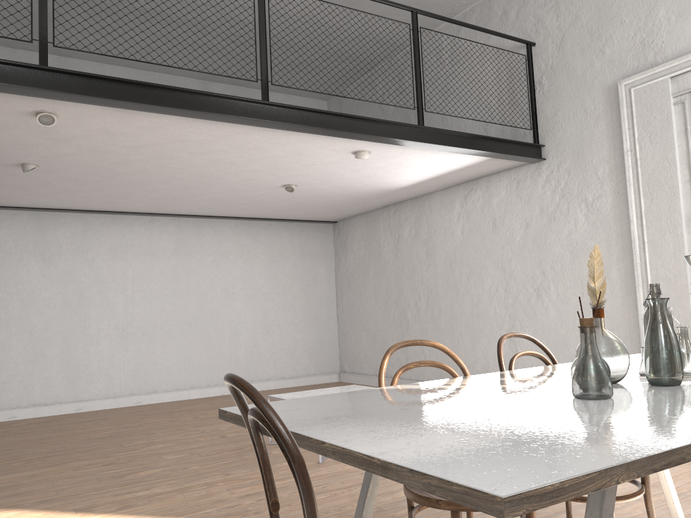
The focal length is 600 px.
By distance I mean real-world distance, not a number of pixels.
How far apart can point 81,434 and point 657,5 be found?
21.1ft

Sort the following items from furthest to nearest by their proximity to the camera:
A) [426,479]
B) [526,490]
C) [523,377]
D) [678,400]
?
[523,377]
[678,400]
[426,479]
[526,490]

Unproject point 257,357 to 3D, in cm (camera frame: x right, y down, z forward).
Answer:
(-126, 134, 854)

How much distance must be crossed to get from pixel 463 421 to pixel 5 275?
706 cm

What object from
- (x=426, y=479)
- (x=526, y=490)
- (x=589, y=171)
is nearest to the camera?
(x=526, y=490)

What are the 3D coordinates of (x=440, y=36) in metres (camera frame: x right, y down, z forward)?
(1.15, -2.76, 7.26)

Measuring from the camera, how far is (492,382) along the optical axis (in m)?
2.02

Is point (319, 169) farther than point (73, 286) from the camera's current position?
No

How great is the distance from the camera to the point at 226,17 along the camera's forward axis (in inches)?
267

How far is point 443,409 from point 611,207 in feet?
14.5

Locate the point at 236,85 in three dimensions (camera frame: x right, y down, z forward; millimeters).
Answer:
(-1599, -2615, 8777)

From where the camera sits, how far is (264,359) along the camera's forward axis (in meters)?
8.60

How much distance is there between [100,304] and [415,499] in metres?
6.51

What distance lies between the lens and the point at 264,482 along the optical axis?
4.76 feet

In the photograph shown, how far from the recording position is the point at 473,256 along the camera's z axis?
266 inches

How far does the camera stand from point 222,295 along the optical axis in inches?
329

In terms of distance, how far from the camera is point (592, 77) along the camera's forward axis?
5473 millimetres

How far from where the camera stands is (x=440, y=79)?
7.24 m

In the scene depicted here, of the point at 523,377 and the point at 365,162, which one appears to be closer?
the point at 523,377

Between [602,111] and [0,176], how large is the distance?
5.55 m

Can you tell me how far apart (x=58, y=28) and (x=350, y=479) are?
6077 mm

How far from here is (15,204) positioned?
22.4 feet

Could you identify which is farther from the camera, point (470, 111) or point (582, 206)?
point (470, 111)
